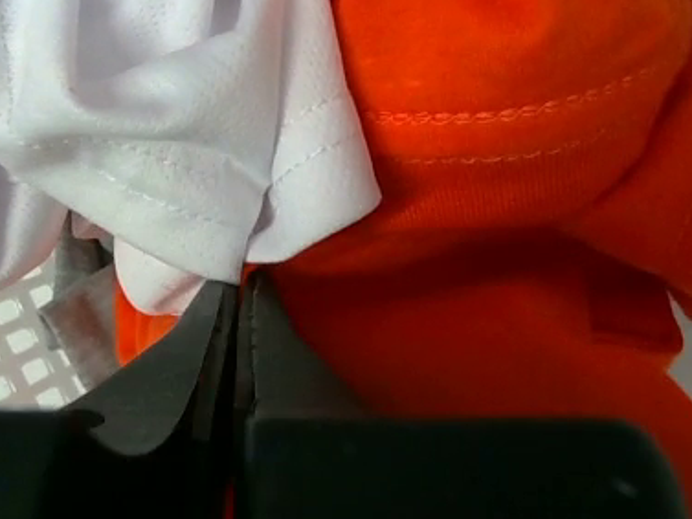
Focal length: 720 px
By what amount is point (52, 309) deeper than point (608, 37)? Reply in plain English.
By about 4.2 inches.
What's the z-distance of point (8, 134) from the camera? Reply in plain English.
Approximately 4.6 inches.
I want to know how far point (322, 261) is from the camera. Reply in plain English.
Looks like 5.3 inches.
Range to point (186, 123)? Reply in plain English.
4.5 inches, roughly.
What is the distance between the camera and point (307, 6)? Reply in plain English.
4.6 inches from the camera.
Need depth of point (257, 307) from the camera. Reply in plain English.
4.7 inches.
